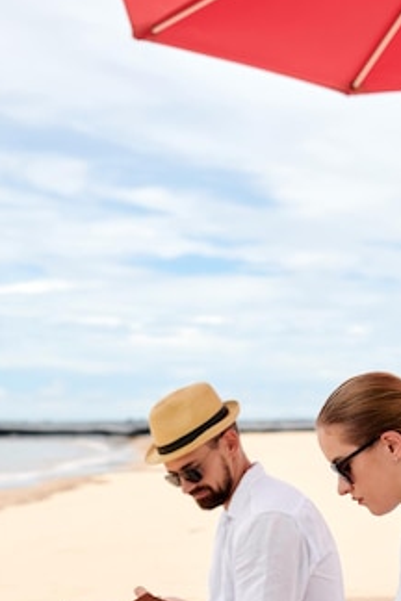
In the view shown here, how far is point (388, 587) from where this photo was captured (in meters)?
7.51

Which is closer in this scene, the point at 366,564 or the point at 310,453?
the point at 366,564

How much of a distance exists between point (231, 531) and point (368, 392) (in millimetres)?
1064

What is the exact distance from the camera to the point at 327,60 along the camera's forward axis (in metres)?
6.26

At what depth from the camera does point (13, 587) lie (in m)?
8.03

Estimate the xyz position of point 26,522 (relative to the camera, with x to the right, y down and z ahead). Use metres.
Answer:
(-2.11, 2.70, 12.69)

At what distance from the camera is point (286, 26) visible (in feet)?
19.5

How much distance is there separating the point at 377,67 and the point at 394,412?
14.1 ft

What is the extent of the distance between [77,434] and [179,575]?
65.4 m

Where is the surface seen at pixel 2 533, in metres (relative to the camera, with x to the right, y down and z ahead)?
(-2.20, 2.59, 11.61)

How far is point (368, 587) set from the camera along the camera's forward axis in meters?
7.51

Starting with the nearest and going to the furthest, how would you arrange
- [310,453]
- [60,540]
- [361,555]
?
[361,555] < [60,540] < [310,453]

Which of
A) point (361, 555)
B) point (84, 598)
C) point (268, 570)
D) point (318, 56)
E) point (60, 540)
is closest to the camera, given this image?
point (268, 570)

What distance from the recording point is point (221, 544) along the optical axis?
346 cm

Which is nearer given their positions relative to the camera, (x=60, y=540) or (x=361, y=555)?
(x=361, y=555)

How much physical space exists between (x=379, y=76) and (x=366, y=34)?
406mm

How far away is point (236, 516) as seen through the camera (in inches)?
131

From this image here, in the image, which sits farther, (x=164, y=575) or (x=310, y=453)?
(x=310, y=453)

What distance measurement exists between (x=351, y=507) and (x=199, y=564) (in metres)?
4.20

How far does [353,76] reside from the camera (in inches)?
253

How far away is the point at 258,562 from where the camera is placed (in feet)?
10.3

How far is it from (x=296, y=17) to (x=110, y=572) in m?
4.83

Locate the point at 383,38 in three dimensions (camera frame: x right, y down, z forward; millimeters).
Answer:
(1034, -1483, 6120)
